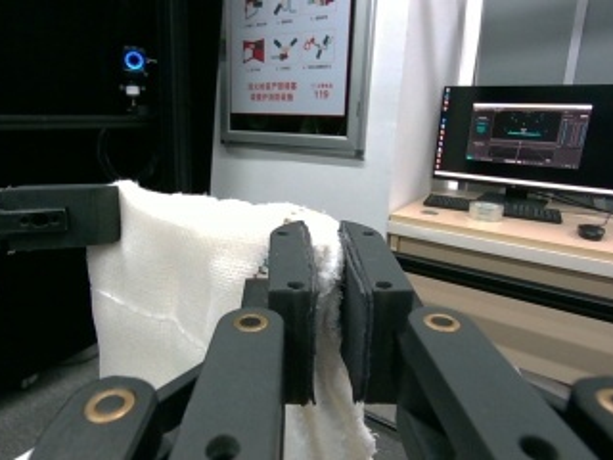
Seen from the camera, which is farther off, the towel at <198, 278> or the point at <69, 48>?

the point at <69, 48>

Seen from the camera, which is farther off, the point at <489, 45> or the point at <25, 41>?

the point at <489, 45>

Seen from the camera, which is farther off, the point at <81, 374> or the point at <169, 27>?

the point at <81, 374>

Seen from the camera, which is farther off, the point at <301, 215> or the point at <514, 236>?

the point at <514, 236>

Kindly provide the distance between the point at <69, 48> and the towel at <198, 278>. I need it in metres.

1.41 m

